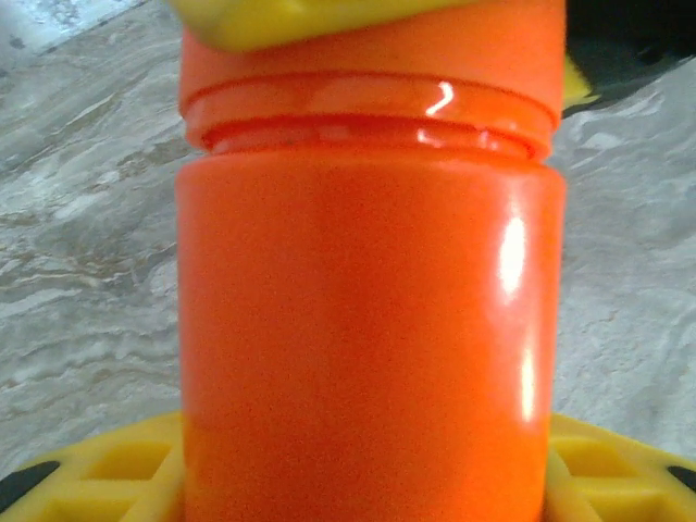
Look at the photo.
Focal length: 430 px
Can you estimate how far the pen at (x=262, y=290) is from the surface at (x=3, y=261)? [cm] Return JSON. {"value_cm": null}
Can you tell how far the orange plastic pill bottle at (x=364, y=326) is from the camera? [cm] Return JSON. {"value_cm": 5}
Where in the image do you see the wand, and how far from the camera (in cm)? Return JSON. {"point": null, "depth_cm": null}
